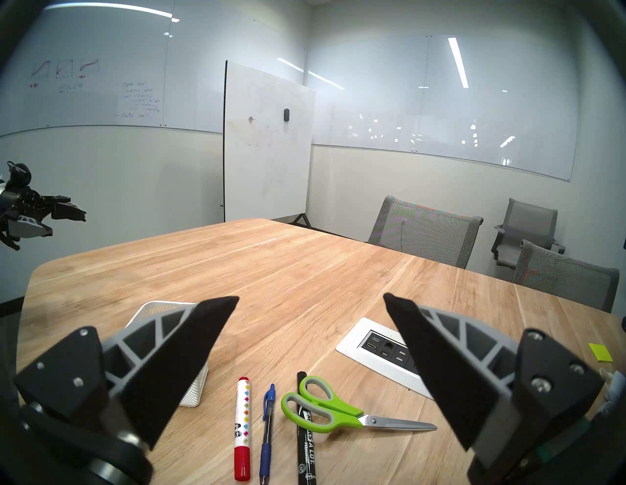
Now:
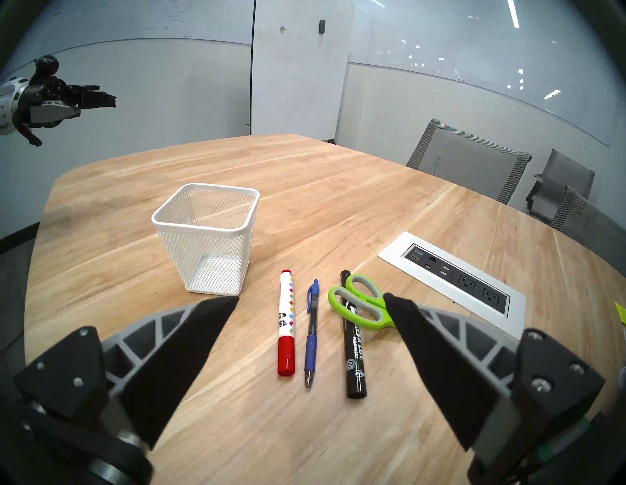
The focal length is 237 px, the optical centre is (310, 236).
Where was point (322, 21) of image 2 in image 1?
[286, 110]
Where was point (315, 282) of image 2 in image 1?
[271, 387]
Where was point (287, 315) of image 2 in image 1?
[242, 425]
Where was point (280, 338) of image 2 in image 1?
[236, 449]
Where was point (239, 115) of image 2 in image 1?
[213, 199]
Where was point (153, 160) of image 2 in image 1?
[124, 256]
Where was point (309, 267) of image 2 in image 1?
[267, 369]
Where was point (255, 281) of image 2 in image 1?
[214, 390]
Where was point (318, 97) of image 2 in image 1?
[287, 177]
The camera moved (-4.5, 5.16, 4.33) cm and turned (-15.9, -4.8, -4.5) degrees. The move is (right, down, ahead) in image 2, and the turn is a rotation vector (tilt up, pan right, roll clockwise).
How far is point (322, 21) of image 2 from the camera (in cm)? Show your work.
Match in image 1: (286, 110)
Lens distortion: too large to triangulate
Depth ≈ 196.6 cm
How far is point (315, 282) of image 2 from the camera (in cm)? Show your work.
Match in image 1: (271, 387)
Lens distortion: too large to triangulate
Depth ≈ 32.0 cm
